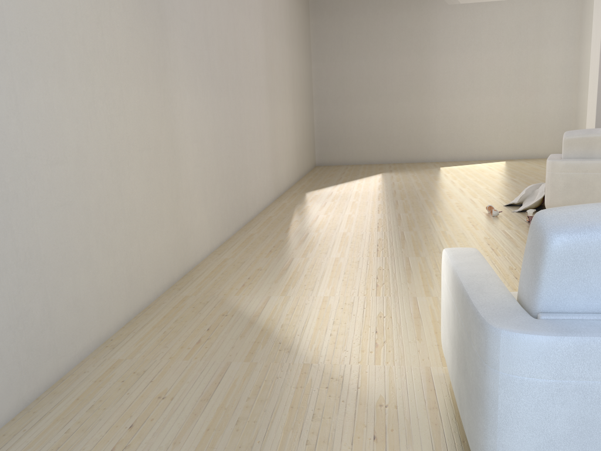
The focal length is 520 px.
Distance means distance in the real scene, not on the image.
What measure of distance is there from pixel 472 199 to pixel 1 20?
5519 millimetres

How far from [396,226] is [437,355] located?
9.15 feet

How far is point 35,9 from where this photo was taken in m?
2.21

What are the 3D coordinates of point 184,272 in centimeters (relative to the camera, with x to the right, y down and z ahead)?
(-85, 34, 382)

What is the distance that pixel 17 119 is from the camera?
6.85 feet

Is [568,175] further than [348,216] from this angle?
No

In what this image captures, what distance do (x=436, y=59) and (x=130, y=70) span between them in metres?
9.05

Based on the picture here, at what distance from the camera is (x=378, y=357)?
239 centimetres

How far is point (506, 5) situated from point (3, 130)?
1073cm

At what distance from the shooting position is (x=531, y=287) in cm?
136

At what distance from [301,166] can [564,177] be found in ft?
17.4

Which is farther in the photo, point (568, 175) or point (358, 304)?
point (568, 175)

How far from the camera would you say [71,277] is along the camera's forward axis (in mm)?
2432

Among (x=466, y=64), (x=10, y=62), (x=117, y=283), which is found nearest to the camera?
(x=10, y=62)

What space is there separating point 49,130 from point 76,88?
0.32 m

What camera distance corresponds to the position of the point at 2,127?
200 centimetres

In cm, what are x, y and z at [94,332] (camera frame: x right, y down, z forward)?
(-104, 54, 262)

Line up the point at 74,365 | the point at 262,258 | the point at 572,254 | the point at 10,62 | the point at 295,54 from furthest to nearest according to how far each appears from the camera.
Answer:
the point at 295,54 > the point at 262,258 > the point at 74,365 > the point at 10,62 > the point at 572,254

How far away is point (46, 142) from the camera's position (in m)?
2.27

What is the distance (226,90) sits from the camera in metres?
4.93

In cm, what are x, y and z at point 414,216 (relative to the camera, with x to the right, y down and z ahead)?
(121, -9, 553)

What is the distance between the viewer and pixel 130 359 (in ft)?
8.18

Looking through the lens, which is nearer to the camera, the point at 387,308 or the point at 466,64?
the point at 387,308
